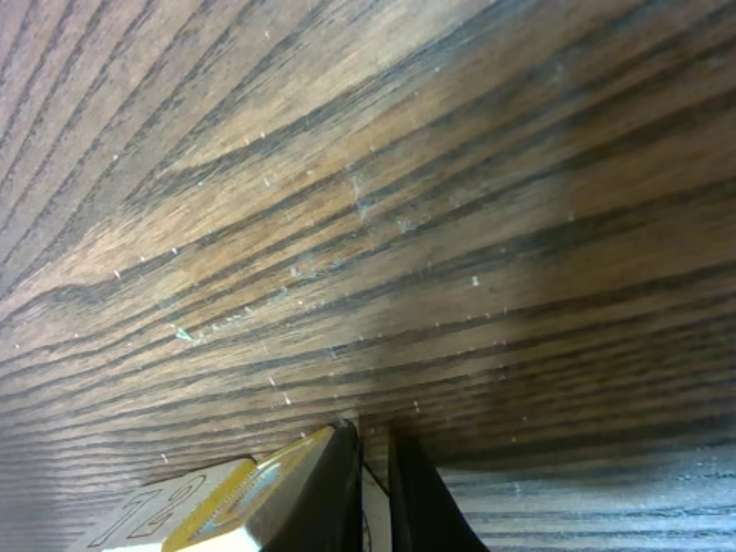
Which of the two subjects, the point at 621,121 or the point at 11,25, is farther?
the point at 11,25

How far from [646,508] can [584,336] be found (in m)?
0.03

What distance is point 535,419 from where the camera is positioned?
83 millimetres

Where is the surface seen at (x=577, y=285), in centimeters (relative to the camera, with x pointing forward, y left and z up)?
(7.2, -3.1, -0.1)

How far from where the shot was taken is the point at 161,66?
0.09 m

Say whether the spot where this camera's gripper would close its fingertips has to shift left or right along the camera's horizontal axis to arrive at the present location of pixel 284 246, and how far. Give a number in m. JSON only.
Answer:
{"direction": "left", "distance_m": 0.020}

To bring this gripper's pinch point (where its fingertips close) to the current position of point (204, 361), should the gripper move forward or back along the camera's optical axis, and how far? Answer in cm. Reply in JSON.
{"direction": "forward", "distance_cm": 2.7}

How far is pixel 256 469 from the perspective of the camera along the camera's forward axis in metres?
0.12

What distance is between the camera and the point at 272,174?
9.1 cm

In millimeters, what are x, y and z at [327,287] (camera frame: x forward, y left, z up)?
(95, 7, -2)

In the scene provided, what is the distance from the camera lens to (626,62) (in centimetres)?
5.9

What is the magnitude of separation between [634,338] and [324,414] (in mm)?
65

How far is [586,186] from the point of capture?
0.217 ft

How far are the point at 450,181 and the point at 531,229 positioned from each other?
0.01 metres

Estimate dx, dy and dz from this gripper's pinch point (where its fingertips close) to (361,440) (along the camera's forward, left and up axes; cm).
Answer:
(1.1, 0.5, -0.1)

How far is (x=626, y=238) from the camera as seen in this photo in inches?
2.60

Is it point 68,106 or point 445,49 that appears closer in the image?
point 445,49

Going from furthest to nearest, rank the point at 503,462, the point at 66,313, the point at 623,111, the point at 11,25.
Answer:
the point at 66,313
the point at 11,25
the point at 503,462
the point at 623,111

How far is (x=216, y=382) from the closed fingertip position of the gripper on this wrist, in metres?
0.05

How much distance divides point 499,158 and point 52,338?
14.6 centimetres

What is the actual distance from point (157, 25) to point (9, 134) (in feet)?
0.20

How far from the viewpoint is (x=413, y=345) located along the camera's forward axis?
0.09 meters

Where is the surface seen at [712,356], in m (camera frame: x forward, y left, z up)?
(0.066, -0.048, -0.011)

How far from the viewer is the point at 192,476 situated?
137mm

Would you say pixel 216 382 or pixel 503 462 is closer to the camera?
pixel 503 462

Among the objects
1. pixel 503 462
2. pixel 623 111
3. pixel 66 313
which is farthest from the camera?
pixel 66 313

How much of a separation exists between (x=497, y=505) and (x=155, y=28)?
0.11 m
